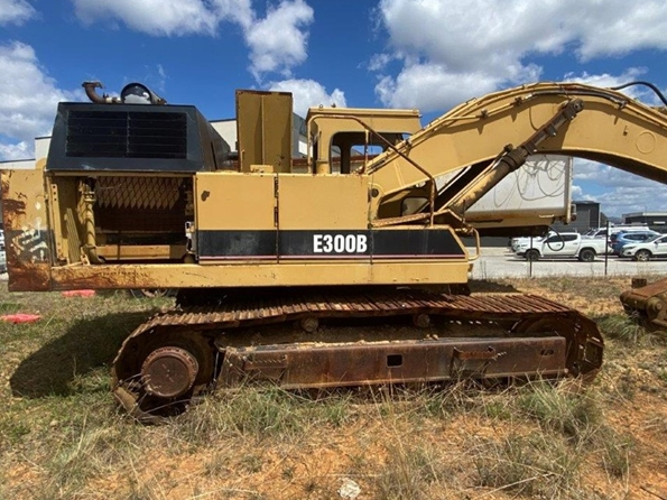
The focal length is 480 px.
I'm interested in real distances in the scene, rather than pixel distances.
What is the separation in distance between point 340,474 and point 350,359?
1110 mm

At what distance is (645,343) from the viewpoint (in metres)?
6.14

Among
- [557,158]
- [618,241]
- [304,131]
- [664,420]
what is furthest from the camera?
[618,241]

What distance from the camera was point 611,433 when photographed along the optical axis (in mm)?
3749

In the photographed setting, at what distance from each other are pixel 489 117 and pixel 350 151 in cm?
174

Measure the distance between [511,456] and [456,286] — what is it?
107 inches

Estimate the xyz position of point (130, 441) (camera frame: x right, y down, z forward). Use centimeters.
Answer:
(-159, 150, 377)

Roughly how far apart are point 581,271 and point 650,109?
49.4 ft

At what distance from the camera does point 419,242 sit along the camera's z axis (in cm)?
441

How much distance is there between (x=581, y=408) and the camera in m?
4.02

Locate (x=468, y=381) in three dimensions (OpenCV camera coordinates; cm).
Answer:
(124, 121, 445)

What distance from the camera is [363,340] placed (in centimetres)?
443

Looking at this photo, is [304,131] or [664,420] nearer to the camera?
[664,420]

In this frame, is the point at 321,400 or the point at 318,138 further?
the point at 318,138

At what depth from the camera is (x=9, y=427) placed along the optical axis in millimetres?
4130

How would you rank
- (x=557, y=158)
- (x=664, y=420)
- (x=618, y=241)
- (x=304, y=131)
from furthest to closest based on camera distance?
(x=618, y=241)
(x=557, y=158)
(x=304, y=131)
(x=664, y=420)

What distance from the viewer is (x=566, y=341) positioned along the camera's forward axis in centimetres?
467

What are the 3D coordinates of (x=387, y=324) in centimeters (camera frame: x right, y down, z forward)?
(52, 72, 466)

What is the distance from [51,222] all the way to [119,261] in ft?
2.35

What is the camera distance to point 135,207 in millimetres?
4832

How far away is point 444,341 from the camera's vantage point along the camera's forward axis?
441cm

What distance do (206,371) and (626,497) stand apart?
320 cm
